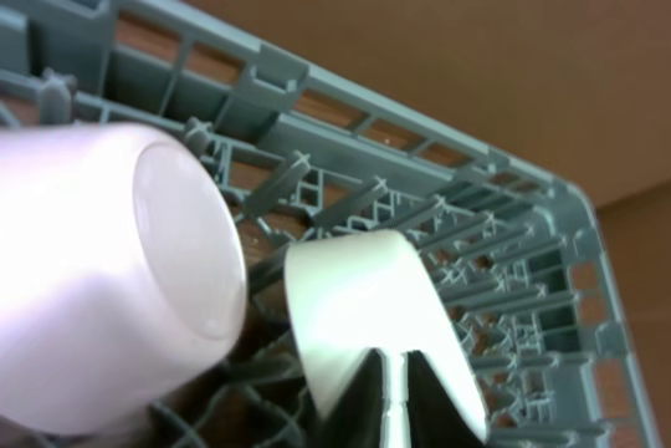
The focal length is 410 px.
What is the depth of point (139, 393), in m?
0.133
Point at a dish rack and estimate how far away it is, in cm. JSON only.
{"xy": [332, 163], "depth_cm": 30.9}
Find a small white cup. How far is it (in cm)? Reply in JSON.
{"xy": [122, 269], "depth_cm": 11.5}
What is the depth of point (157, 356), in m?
0.130
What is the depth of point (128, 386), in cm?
12.9
